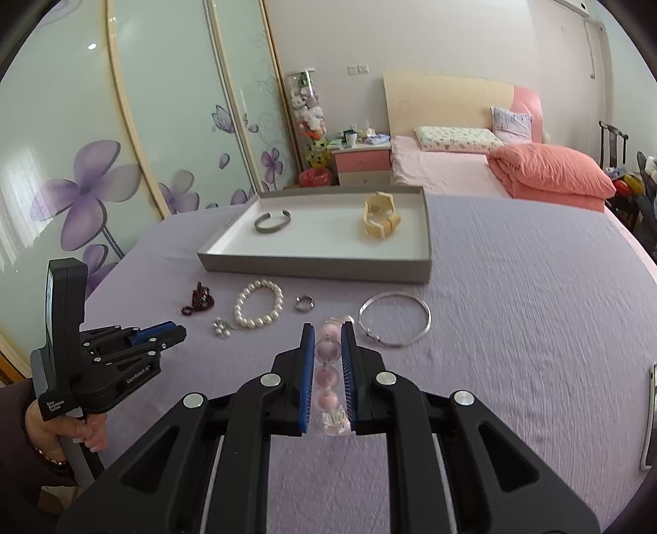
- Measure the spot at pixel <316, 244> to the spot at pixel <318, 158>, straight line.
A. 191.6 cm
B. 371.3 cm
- A.
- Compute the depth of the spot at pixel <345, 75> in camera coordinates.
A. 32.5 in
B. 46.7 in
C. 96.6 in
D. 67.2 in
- D.
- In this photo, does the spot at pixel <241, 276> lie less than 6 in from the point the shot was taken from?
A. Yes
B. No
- B.
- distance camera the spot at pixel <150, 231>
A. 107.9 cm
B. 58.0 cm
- B.
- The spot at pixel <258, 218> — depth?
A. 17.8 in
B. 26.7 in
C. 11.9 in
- A.
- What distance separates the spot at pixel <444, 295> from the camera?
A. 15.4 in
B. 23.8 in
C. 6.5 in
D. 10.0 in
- D.
